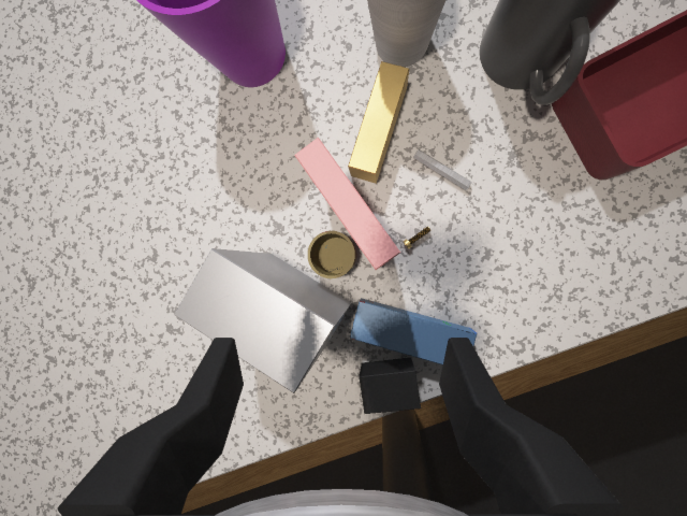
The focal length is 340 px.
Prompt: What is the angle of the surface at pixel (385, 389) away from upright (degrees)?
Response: 90

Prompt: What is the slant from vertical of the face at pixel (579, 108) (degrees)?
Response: 0

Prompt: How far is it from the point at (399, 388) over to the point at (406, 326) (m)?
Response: 0.052

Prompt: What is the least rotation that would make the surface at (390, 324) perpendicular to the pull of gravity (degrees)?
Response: 0

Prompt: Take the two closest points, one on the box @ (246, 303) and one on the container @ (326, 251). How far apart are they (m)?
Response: 0.011

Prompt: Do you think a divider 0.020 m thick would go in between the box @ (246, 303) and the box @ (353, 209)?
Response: yes

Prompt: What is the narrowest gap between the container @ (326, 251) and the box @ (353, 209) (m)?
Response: 0.005

